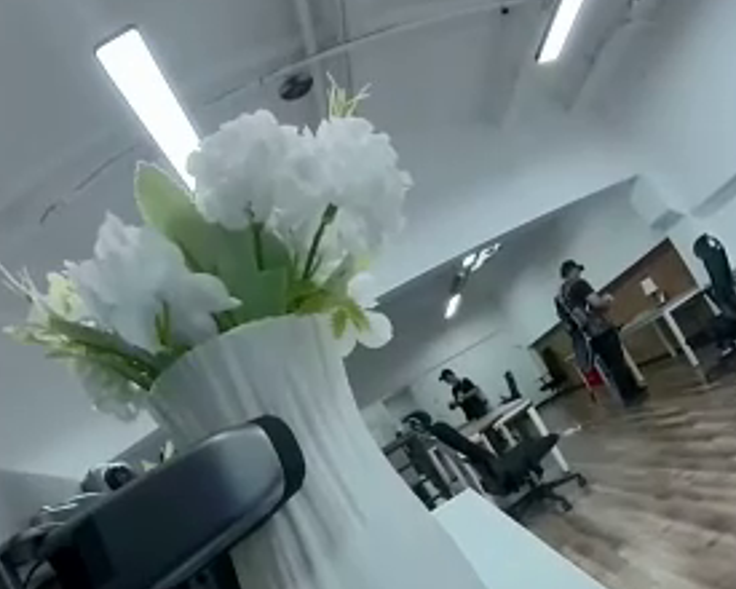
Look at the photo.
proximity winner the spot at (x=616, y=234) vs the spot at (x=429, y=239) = spot at (x=429, y=239)
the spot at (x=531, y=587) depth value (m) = 0.28
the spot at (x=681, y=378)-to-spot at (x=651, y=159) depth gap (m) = 0.54
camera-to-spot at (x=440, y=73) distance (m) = 3.41
